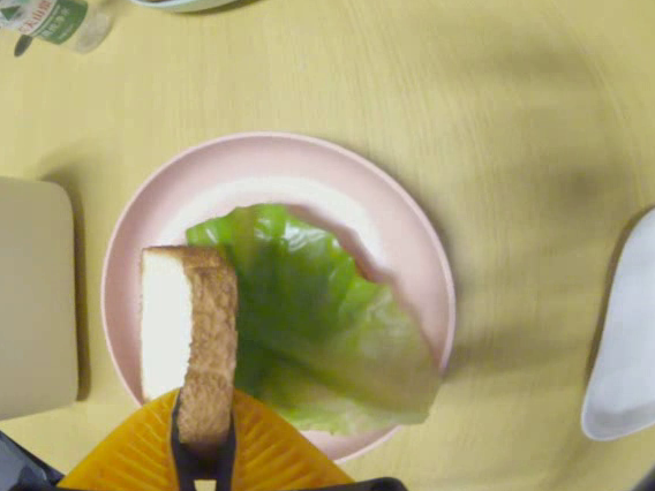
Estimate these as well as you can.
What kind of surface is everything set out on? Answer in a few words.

A light yellow wood-look tabletop

How far back from the lens is the leafy greens at [324, 320]? I need it in cm.

Roughly 18.6 centimetres

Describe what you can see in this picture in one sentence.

My orange gripper fingers are holding a slice of bread by its crust over a pink plate with a large green leaf on it, on a pale wooden-looking table with other items around the edges.

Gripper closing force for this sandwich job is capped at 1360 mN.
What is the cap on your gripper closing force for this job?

My gripper closing force is capped at 1360 mN.

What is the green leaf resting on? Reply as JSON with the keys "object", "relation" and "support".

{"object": "green leaf", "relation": "on", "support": "pink plate"}

Next, the distance between point [72, 303] and the point at [498, 113]. I need it in cm.

Roughly 34.7 centimetres

